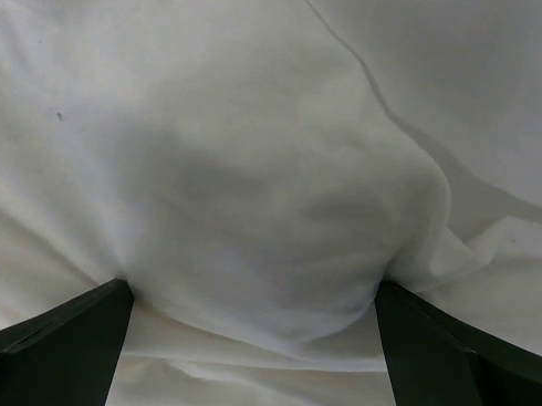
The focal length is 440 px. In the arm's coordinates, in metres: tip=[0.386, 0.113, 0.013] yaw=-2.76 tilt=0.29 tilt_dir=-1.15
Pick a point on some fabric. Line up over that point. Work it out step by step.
Fabric: pixel (259, 194)
Spot straight below the gripper: (251, 290)
Offset right in the image ≈ 0.004 m
Offset up in the image ≈ 0.038 m
Image right, in the arm's axes = (cos(yaw), sin(yaw)) = (cos(-2.76), sin(-2.76)) = (-0.928, -0.372)
Image up, in the arm's axes = (-sin(yaw), cos(yaw)) = (0.372, -0.928)
Move = offset right × image right + offset up × image up = 0.004 × (-0.928, -0.372) + 0.038 × (0.372, -0.928) = (0.010, -0.037) m
New position = tip + move = (0.386, 0.113) + (0.010, -0.037) = (0.396, 0.076) m
Length of the move = √(0.010² + (-0.037)²) = 0.038 m
Lined up before moving (within 0.02 m)? 0.038 ≥ 0.02, so no
